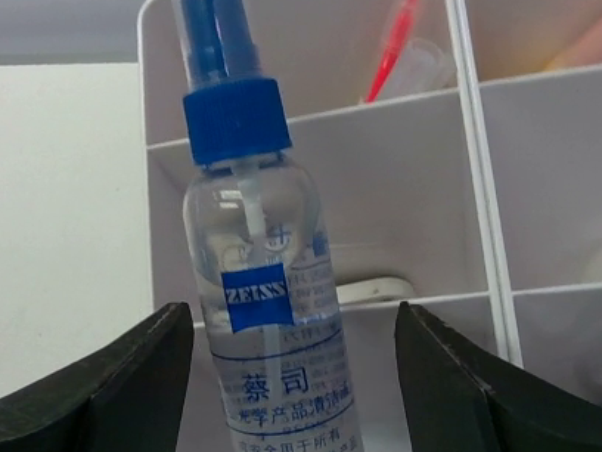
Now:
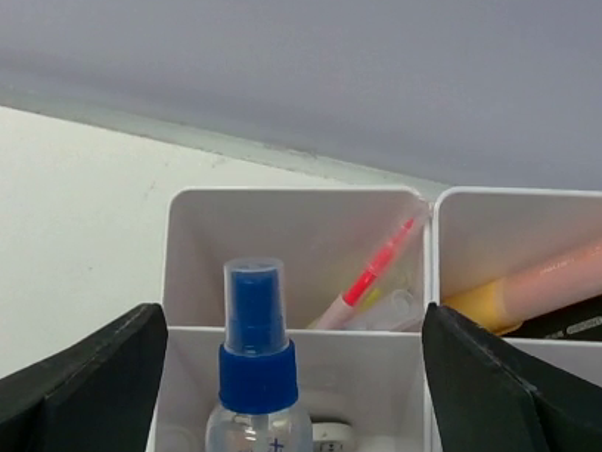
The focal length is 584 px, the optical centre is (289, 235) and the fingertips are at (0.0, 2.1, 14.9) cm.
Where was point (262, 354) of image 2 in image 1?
[230, 80]
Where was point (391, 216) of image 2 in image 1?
out of view
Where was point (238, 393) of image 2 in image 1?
[207, 137]
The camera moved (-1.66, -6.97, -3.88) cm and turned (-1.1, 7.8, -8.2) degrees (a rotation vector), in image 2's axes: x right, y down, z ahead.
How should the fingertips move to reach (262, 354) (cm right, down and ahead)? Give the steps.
Same point in image 1: (230, 80)
Lens distortion: small
With the camera's turn undone = (230, 80) rotated by (1.1, -7.8, 8.2) degrees = (172, 52)
Shift in y = 52 - 354 = -302 px
Pixels from centre = 52 - 235 = -183 px
Depth = (focal length × move down - pixels from centre × move ahead) / shift = (584 × (-6.97) - (-183) × (-3.88)) / (-302) = (-4070.48 - 710.04) / (-302) = -4780.52 / (-302) = 15.8 cm
Right of the camera = (x - centre x) × depth / focal length = (262 - 289) × 15.8 / 584 = -0.7 cm
Down from the camera = (y - centre y) × depth / focal length = (354 - 235) × 15.8 / 584 = 3.2 cm
From the fingertips = (right, down, depth) - fingertips = (-0.7, 3.2, 15.8) - (0.0, 2.1, 14.9) = (-0.7, 1.1, 0.9) cm
Between the fingers? maybe
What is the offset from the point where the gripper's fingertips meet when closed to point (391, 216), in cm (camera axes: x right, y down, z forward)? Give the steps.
Same point in image 1: out of view, so can't triangulate
Depth ≈ 20.4 cm
Right of the camera = (x - centre x) × depth / focal length = (391 - 289) × 20.4 / 584 = 3.6 cm
Down from the camera = (y - centre y) × depth / focal length = (216 - 235) × 20.4 / 584 = -0.7 cm
From the fingertips = (right, down, depth) - fingertips = (3.6, -0.7, 20.4) - (0.0, 2.1, 14.9) = (3.6, -2.8, 5.5) cm
Between the fingers? no
